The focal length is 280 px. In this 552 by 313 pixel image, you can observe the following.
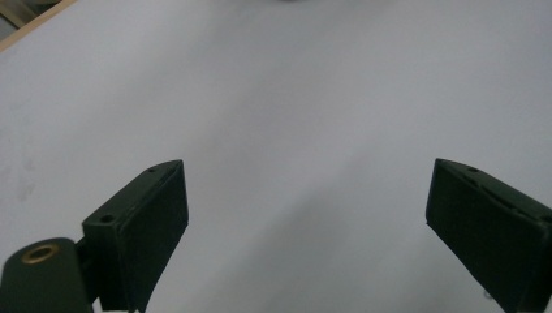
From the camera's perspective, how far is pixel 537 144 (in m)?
0.14

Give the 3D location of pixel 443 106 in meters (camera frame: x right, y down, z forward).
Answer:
(0.094, -0.028, 0.156)

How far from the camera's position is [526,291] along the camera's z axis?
0.06m

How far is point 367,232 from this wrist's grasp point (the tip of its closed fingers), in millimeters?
52

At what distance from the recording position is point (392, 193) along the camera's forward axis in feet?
0.47

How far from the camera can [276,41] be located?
0.20m

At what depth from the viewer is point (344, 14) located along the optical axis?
0.20 metres

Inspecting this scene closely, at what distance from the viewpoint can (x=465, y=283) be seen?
120mm

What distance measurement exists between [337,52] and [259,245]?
13.2cm

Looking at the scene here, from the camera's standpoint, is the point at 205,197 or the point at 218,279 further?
the point at 205,197

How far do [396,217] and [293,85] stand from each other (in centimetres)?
10.1

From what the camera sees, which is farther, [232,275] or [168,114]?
[168,114]

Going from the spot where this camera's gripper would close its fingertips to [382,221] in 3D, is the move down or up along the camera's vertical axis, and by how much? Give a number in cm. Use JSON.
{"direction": "down", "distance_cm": 2.5}

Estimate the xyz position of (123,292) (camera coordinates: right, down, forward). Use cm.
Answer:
(-3.5, 3.1, 6.4)

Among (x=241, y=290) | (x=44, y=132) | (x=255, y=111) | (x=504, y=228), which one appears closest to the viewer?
(x=504, y=228)

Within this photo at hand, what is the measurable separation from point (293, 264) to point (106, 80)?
205 millimetres

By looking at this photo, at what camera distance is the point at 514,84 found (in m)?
0.15

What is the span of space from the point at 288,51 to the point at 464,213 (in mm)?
154

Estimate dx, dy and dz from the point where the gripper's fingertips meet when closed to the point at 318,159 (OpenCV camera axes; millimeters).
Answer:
(14, -4, 46)

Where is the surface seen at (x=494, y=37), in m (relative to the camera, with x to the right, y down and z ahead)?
(0.132, -0.071, 0.168)

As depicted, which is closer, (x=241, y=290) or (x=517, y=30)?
(x=241, y=290)

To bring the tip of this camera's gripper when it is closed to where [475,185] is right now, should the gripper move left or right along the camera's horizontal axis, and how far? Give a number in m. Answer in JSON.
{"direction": "right", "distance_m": 0.044}

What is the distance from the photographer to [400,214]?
0.14 m

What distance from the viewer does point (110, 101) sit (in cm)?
21.5

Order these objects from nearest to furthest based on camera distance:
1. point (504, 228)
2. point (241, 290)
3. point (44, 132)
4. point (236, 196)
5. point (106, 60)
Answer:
point (504, 228) → point (241, 290) → point (236, 196) → point (44, 132) → point (106, 60)

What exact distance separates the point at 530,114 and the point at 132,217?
0.613ft

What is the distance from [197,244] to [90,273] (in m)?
0.09
